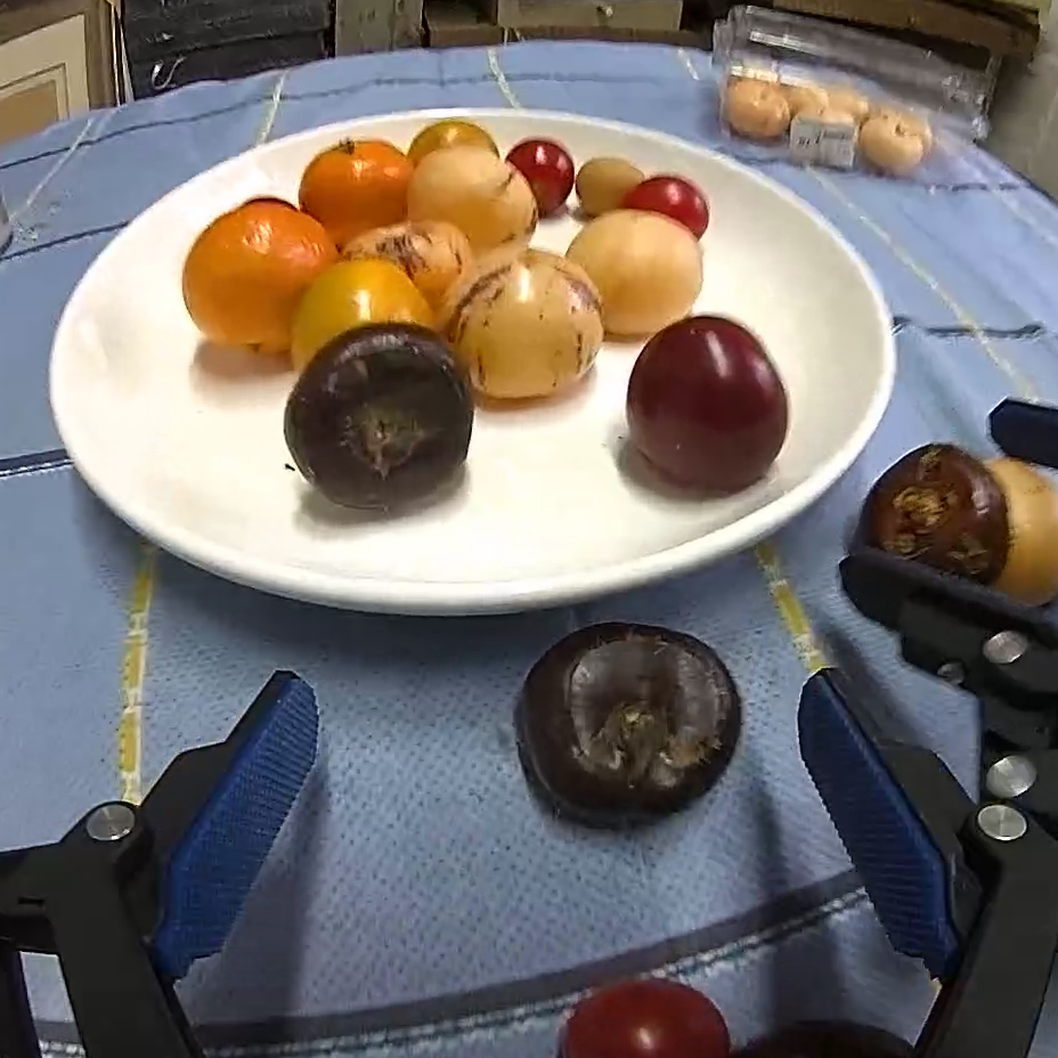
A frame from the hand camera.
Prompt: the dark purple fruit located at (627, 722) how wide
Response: roughly 42 mm

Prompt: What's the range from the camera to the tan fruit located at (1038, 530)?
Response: roughly 152 mm

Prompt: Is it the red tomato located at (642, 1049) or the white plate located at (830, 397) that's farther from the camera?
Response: the white plate

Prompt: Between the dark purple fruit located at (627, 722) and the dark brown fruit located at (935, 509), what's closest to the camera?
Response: the dark purple fruit

